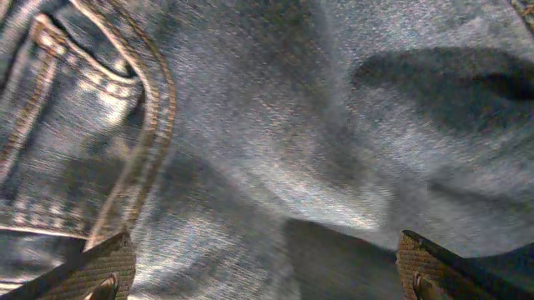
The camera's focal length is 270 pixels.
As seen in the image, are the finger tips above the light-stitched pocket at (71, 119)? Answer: no
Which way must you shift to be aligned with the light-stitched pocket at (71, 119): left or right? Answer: left
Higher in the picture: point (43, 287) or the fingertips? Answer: the fingertips
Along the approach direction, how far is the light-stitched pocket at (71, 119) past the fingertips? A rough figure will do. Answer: roughly 5 cm
